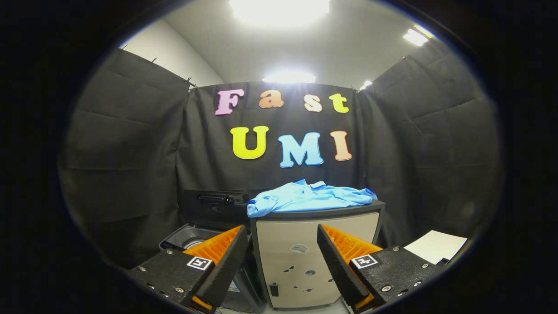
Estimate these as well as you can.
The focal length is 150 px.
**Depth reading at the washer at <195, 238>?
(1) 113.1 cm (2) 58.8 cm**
(2) 58.8 cm

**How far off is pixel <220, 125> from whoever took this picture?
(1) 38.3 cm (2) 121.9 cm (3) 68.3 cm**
(2) 121.9 cm

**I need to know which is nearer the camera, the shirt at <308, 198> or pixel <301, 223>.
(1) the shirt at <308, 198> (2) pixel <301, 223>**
(2) pixel <301, 223>

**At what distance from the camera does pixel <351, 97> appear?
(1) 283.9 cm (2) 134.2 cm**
(2) 134.2 cm

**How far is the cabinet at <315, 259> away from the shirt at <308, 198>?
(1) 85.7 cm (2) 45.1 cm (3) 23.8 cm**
(3) 23.8 cm

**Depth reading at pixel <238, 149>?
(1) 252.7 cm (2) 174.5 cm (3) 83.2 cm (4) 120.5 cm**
(4) 120.5 cm

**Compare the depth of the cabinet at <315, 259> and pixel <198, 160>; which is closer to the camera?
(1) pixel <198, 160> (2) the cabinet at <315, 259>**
(2) the cabinet at <315, 259>

